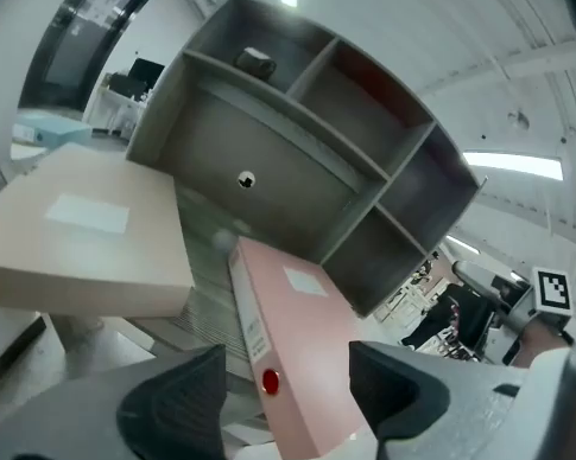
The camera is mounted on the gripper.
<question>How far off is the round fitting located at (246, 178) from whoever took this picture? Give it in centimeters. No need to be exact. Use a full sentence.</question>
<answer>The depth of the round fitting located at (246, 178) is 54 cm.</answer>
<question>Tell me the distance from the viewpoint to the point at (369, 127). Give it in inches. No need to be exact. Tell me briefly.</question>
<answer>The depth of the point at (369, 127) is 19 in.</answer>
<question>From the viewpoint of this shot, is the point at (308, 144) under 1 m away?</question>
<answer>yes</answer>
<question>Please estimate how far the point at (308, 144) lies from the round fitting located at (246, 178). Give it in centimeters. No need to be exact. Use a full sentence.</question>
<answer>The distance of the point at (308, 144) from the round fitting located at (246, 178) is about 21 cm.</answer>
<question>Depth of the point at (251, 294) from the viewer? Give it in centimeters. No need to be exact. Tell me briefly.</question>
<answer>The point at (251, 294) is at a depth of 22 cm.</answer>
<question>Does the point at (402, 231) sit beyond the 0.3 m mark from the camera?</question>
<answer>yes</answer>
